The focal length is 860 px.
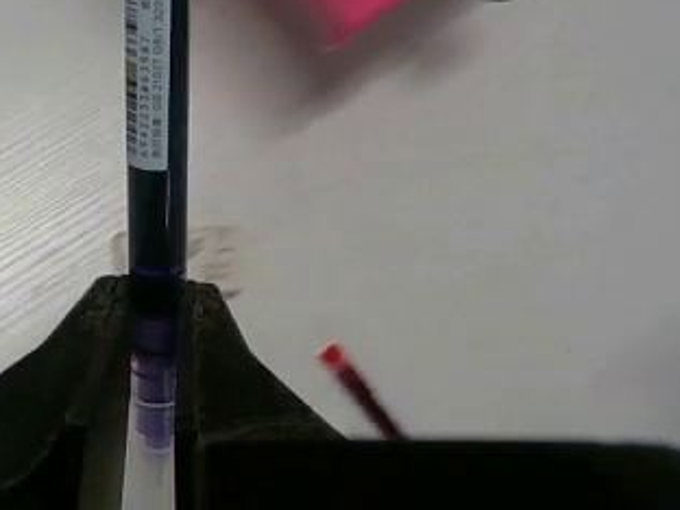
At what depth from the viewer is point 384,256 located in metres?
0.43

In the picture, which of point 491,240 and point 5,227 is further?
point 491,240

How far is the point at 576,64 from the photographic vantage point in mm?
489

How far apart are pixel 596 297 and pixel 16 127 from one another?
30.5 cm

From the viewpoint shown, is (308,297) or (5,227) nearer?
(5,227)

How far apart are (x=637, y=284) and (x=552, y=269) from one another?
51 millimetres

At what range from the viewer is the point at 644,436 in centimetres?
47.1

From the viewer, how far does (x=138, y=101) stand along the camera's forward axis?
0.410 feet

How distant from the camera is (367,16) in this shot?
1.077 ft

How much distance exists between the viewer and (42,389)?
0.298 ft

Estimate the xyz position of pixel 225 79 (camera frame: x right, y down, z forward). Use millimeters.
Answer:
(-56, -85, 410)

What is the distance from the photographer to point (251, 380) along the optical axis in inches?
3.84

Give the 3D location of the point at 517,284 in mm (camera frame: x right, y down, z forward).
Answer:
(87, 14, 455)

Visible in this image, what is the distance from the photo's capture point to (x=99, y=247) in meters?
0.38

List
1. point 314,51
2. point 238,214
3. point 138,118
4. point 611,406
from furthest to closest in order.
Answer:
1. point 611,406
2. point 314,51
3. point 238,214
4. point 138,118

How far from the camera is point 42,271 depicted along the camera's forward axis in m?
0.36

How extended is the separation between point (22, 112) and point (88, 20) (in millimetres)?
55

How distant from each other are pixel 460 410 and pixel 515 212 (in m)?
0.11

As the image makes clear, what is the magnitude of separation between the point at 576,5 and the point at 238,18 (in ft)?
0.65

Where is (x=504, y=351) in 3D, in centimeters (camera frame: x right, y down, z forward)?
(7.9, 4.7, 44.7)

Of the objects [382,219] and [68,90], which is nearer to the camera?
[68,90]

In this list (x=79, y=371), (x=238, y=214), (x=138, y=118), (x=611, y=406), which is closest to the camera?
(x=79, y=371)

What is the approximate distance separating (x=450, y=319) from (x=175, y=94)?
327mm
